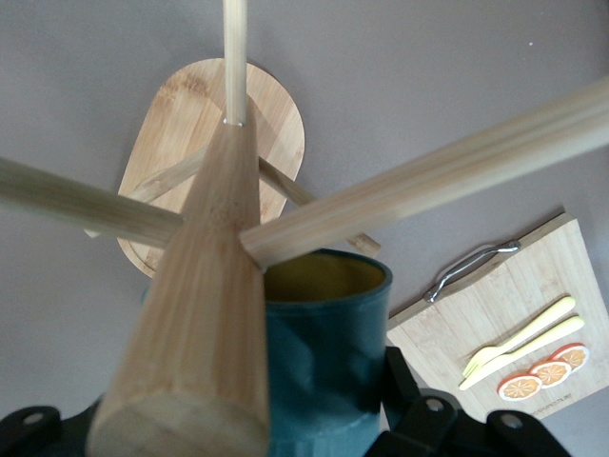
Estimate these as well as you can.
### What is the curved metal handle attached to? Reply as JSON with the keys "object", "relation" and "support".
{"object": "metal handle", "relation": "on", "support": "rectangular wooden board"}

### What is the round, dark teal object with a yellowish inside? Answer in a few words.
a cup

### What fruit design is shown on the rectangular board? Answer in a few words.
three orange citrus slices

### What distance is the spot at pixel (271, 306) from the camera at? (Unit: inches)
Around 3.8 inches

